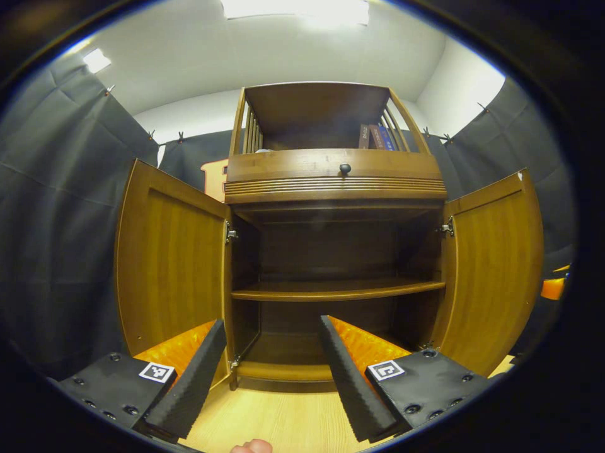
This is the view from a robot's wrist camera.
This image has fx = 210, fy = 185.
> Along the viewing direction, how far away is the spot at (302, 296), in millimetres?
I'd estimate 452 millimetres.
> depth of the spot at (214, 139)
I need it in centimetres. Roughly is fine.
It's roughly 121 centimetres from the lens.
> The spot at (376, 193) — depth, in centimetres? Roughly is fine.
Estimated at 45 centimetres.
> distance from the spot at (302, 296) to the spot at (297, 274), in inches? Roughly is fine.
About 16 inches.
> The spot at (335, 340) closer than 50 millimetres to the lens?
Nope
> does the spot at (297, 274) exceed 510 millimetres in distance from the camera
Yep
